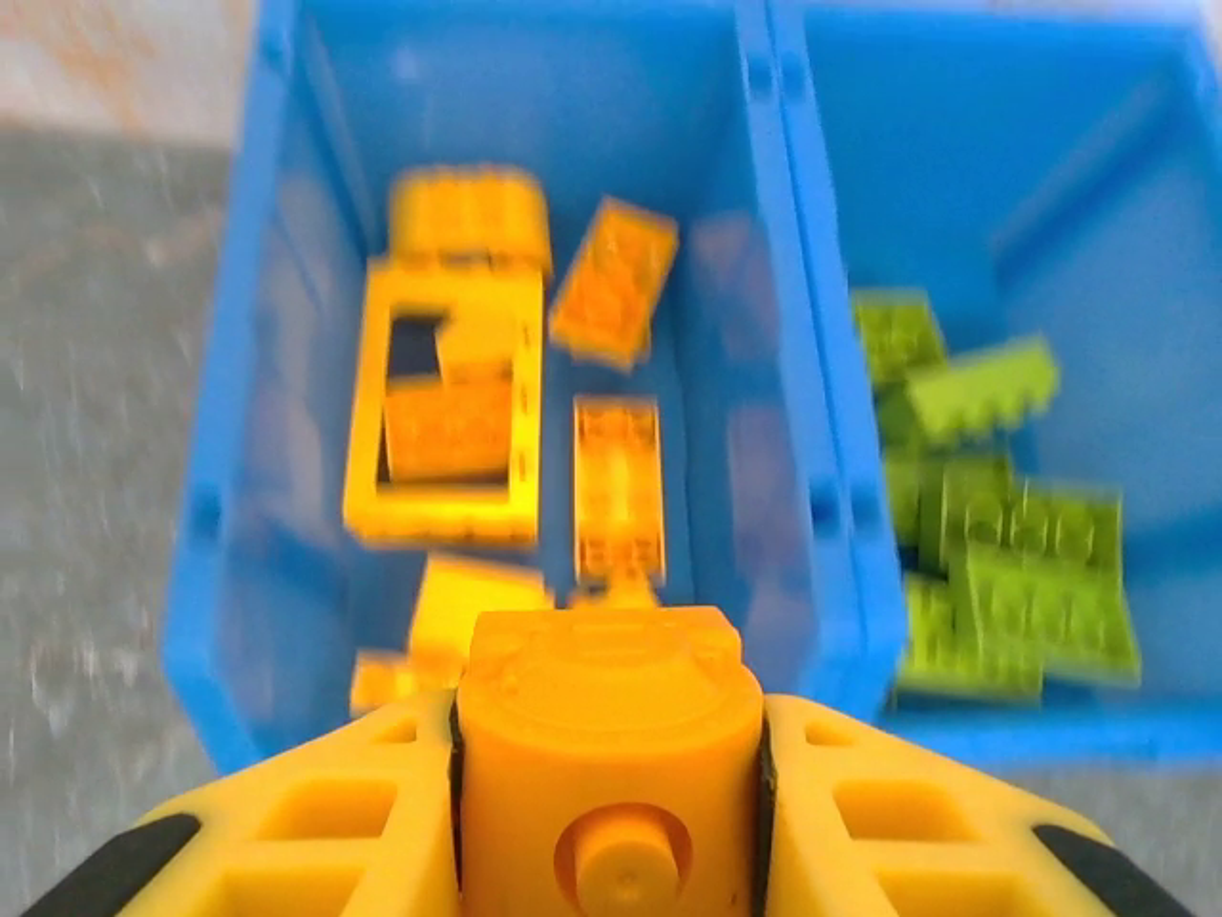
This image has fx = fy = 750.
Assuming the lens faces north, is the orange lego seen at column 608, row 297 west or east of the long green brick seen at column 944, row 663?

west

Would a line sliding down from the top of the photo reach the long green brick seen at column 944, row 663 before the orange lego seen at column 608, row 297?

no

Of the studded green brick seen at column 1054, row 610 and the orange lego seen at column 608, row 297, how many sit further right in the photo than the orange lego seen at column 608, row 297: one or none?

one

